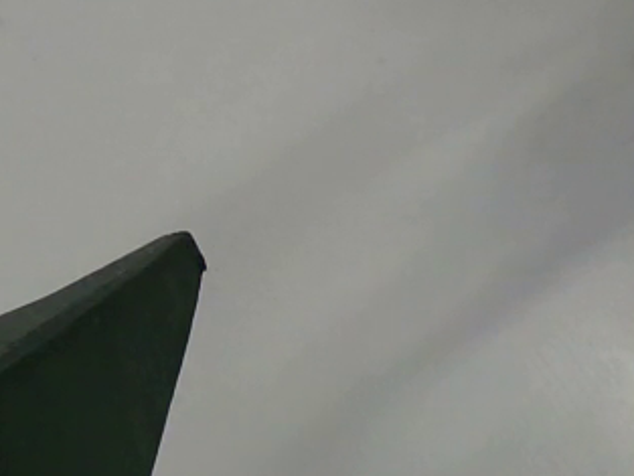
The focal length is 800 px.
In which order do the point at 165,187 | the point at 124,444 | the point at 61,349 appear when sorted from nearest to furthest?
the point at 61,349 → the point at 124,444 → the point at 165,187

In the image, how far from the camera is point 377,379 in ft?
1.096

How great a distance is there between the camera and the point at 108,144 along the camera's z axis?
1.327 feet

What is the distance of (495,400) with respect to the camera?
0.318 meters

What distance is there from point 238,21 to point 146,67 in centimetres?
5.1

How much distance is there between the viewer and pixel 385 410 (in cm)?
33.0

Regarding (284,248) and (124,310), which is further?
(284,248)

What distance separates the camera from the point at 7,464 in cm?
9.4

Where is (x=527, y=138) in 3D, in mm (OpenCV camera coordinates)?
(91, -43, 342)

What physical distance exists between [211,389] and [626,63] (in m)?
0.229

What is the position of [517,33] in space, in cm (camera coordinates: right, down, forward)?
(9.1, -9.4, 35.7)

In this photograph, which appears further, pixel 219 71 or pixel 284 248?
pixel 219 71

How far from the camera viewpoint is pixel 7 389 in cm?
9.3

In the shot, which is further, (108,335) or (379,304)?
(379,304)

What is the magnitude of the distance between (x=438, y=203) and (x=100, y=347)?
0.809 feet

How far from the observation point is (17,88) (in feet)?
1.411

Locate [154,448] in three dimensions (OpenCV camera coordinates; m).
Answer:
(-0.027, 0.034, 0.139)

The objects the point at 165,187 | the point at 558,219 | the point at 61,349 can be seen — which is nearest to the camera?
the point at 61,349

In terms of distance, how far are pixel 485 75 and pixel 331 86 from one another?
0.241ft

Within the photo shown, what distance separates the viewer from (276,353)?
35.0 cm

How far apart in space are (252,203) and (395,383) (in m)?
0.106

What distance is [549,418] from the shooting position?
309 mm

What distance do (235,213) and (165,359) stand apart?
236 millimetres
